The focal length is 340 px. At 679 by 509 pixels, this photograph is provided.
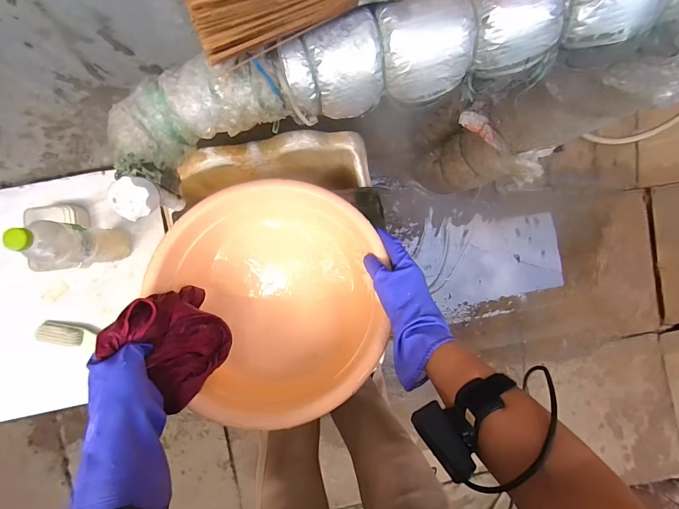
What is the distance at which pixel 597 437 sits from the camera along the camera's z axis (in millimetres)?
1130

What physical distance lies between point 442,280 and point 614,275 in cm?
60.2

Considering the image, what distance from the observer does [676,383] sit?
1203mm

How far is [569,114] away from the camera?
0.501 meters

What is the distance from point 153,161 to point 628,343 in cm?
151.8

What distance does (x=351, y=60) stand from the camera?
0.308m

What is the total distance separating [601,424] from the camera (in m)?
1.119

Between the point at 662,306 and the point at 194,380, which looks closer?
the point at 194,380

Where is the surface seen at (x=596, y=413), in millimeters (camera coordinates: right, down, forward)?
(853, 528, 1113)

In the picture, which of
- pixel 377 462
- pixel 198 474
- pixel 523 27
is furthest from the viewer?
pixel 198 474

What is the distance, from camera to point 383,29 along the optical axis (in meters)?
0.305

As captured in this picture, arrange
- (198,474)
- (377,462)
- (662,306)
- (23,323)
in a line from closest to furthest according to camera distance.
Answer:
(377,462)
(23,323)
(198,474)
(662,306)

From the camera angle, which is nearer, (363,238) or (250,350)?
(363,238)

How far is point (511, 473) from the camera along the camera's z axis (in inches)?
11.42

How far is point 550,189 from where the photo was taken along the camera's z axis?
3.838 ft

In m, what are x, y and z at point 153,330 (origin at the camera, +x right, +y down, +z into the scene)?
(-0.238, 0.097, 0.431)

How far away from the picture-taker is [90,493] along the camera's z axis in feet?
0.994

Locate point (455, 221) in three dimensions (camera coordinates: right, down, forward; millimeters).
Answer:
(383, -109, 1107)

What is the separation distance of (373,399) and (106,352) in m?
0.657

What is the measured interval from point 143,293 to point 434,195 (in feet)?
2.889

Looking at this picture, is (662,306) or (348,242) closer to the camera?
(348,242)

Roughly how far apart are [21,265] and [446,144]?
3.307 feet

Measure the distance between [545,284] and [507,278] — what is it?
0.461 feet
